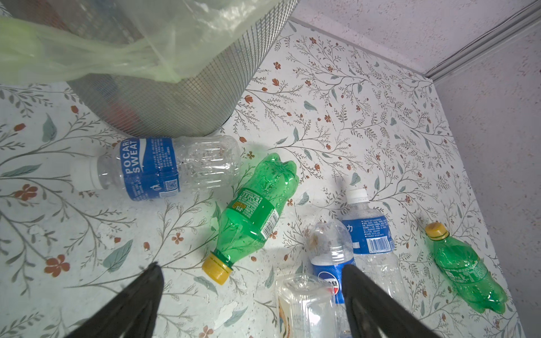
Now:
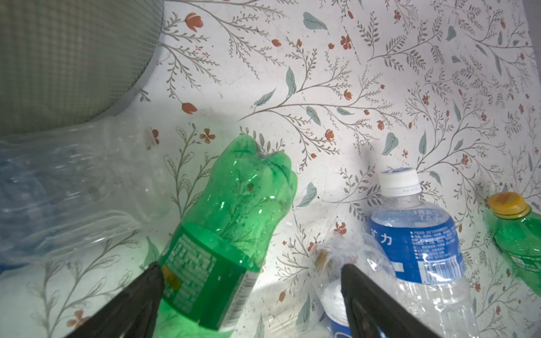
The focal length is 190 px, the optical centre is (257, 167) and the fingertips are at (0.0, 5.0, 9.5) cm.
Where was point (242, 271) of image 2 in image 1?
[273, 208]
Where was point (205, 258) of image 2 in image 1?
[257, 197]
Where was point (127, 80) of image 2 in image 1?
[221, 122]
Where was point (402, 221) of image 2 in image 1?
[357, 216]
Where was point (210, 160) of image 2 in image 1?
[250, 168]
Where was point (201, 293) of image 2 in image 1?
[255, 211]
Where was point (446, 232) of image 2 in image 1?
[380, 221]
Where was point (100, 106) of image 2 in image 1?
[210, 131]
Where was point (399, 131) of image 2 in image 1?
[361, 173]
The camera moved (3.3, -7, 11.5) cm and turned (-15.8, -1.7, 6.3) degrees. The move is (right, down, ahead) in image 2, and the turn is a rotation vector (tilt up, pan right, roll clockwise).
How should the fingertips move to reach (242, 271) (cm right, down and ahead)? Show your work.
Same point in image 1: (273, 208)
Lens distortion: small
Without the rotation = (273, 208) rotated by (15.8, 1.7, -6.3) degrees = (280, 153)
Parallax in y = 153 - 271 = -118 px
Pixels from centre = 153 - 167 = -14 px
Depth = (focal length * move down - pixels from centre * move ahead) / parallax = (190 * (-7) - (-14) * 11.5) / (-118) = (-1330 - (-161)) / (-118) = -1169 / (-118) = 9.9 cm
Right of the camera ~ -0.8 cm
Down from the camera ~ 5.1 cm
From the fingertips = (right, down, depth) - fingertips = (-0.8, 5.1, 9.9) - (0.0, 5.0, 9.5) = (-0.8, 0.1, 0.4) cm
Between the fingers? yes
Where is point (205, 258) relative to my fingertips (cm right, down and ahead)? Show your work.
Same point in image 1: (257, 197)
Lens distortion: small
Without the rotation = (257, 197) rotated by (15.8, 1.7, -6.3) degrees = (263, 144)
Parallax in y = 144 - 258 = -114 px
Pixels from centre = 144 - 167 = -23 px
Depth = (focal length * move down - pixels from centre * move ahead) / parallax = (190 * (-7) - (-23) * 11.5) / (-114) = (-1330 - (-264.5)) / (-114) = -1065.5 / (-114) = 9.3 cm
Right of the camera ~ -2.6 cm
Down from the camera ~ 4.2 cm
From the fingertips = (right, down, depth) - fingertips = (-2.6, 4.2, 9.3) - (0.0, 5.0, 9.5) = (-2.6, -0.8, -0.2) cm
Between the fingers? maybe
